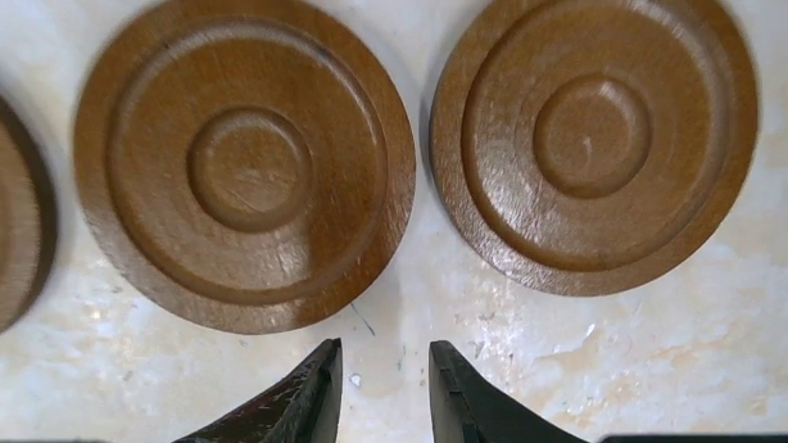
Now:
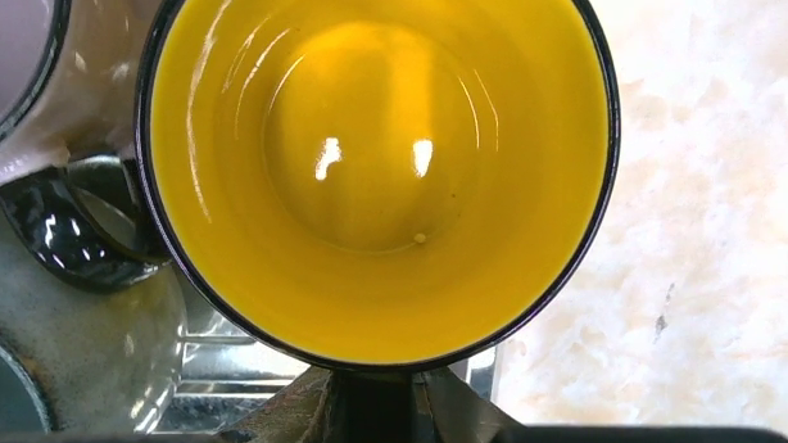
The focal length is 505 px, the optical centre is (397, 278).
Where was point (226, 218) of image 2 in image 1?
out of view
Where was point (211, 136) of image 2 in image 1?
out of view
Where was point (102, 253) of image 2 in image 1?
out of view
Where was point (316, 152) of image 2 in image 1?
out of view
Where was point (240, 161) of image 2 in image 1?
out of view
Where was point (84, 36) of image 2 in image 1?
out of view
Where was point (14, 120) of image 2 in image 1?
out of view
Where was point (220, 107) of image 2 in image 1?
out of view
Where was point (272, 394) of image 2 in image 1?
on the gripper
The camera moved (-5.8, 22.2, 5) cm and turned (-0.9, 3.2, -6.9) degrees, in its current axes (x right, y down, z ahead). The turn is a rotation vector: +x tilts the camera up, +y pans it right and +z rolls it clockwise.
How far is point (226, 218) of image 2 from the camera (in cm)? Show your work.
Same point in image 1: out of view, so can't triangulate
Depth ≈ 10.9 cm
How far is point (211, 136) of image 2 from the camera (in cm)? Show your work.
Same point in image 1: out of view, so can't triangulate
Depth ≈ 10.8 cm
